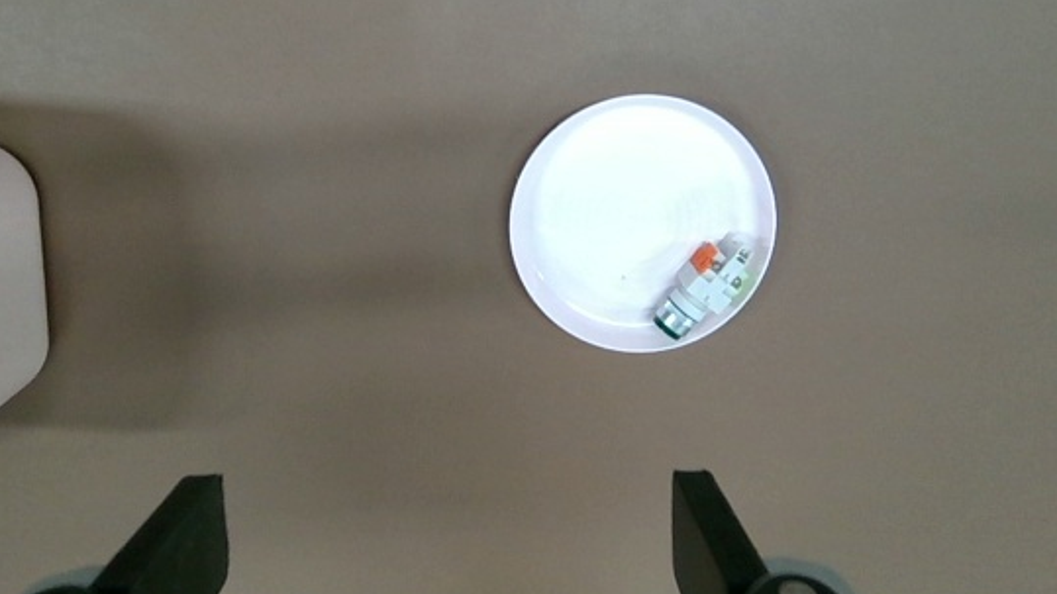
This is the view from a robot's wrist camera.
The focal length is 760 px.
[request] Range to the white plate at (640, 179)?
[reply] 536mm
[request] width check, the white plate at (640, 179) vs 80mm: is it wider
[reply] yes
